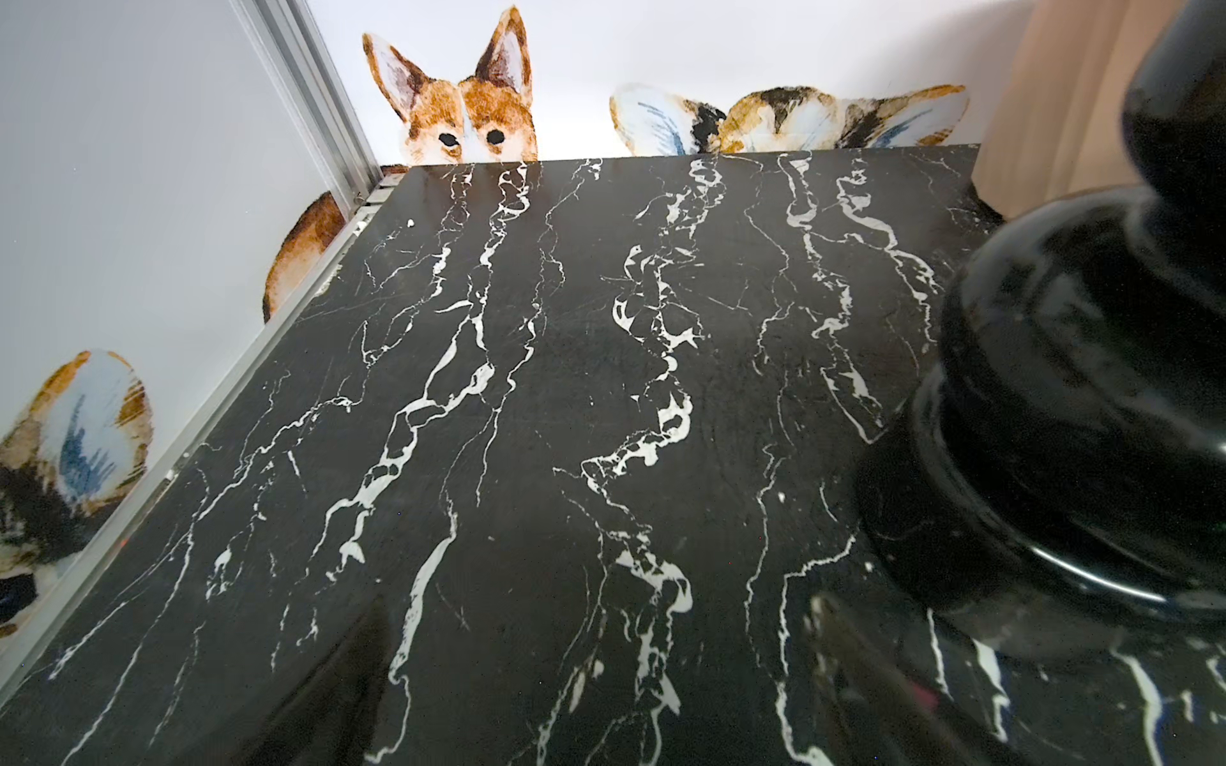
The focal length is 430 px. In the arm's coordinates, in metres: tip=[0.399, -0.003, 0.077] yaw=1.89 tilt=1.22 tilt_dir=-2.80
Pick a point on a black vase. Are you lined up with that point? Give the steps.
Black vase: pixel (1041, 482)
Going straight down, the gripper lands at: (614, 677)
Error right in the picture ≈ 0.105 m
Error up in the picture ≈ 0.023 m
Picture right, in the arm's axes = (cos(yaw), sin(yaw)) = (cos(1.89), sin(1.89)) = (-0.314, 0.949)
Picture up, in the arm's axes = (-sin(yaw), cos(yaw)) = (-0.949, -0.314)
Move = error right × picture right + error up × picture up = 0.105 × (-0.314, 0.949) + 0.023 × (-0.949, -0.314) = (-0.055, 0.092) m
Target = tip + move = (0.399, -0.003) + (-0.055, 0.092) = (0.344, 0.089) m
Length of the move = √((-0.055)² + 0.092²) = 0.107 m
Lined up (within 0.02 m)? 0.107 ≥ 0.02, so no
